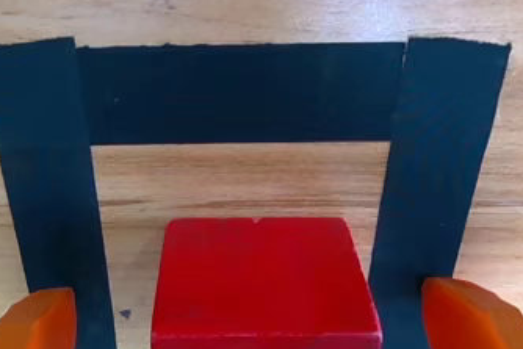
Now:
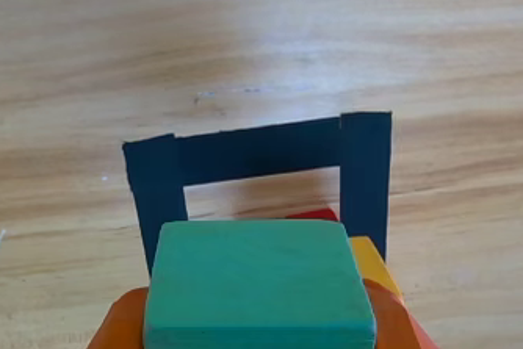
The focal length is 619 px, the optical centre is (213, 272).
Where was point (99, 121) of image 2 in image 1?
out of view
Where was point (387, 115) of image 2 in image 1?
[501, 50]
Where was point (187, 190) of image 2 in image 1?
[98, 152]
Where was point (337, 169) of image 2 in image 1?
[385, 147]
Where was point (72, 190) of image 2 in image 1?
out of view
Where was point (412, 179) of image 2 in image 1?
[521, 183]
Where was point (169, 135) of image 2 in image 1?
[66, 41]
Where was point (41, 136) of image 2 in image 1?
out of view
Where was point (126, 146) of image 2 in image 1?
out of view
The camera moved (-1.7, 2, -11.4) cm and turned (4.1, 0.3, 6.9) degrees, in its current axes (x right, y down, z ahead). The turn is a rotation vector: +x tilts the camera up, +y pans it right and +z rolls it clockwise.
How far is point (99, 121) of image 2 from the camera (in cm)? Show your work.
In image 1: out of view, so can't triangulate
Estimated depth: about 22.9 cm
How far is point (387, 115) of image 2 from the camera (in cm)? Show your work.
In image 1: (501, 50)
Lens distortion: small
Without the rotation = (501, 50) rotated by (-4.1, -0.3, -6.9) degrees = (465, 68)
Shift in x = 465 - 387 = 78 px
Pixels from centre = 465 - 213 = 252 px
Depth = (focal length * move right - pixels from centre * move ahead) / shift = (619 * (-1.7) - 252 * (-11.4)) / 78 = (-1052.3 - (-2872.8)) / 78 = 1820.5 / 78 = 23.3 cm
